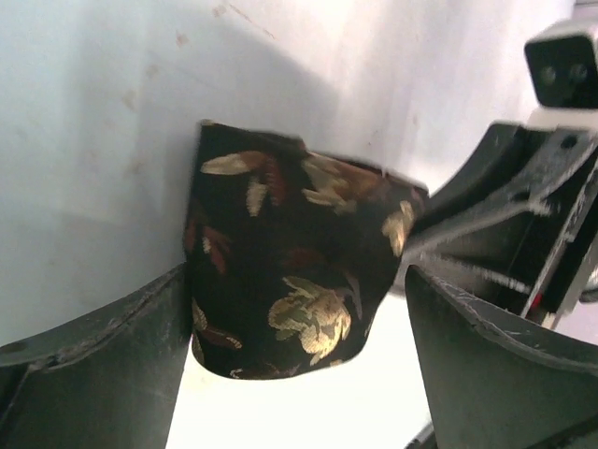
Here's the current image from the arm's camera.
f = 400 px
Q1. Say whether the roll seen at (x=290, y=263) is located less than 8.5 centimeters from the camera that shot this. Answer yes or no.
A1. No

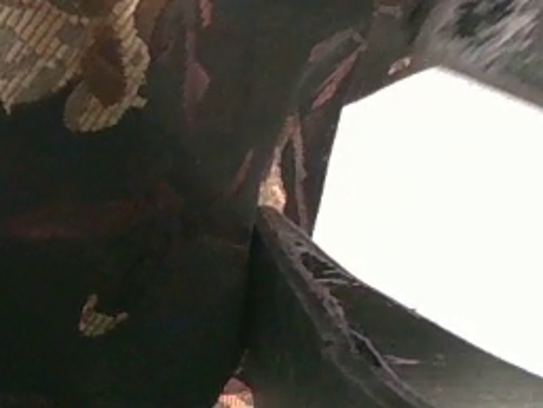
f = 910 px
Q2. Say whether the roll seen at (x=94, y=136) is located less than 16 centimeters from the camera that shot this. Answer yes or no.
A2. Yes

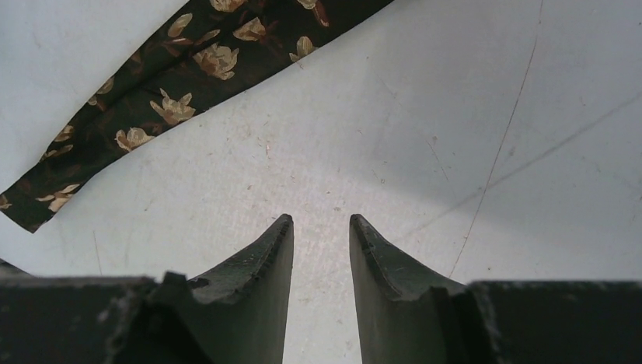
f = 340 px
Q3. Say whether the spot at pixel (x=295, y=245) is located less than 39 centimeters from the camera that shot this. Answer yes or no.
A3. Yes

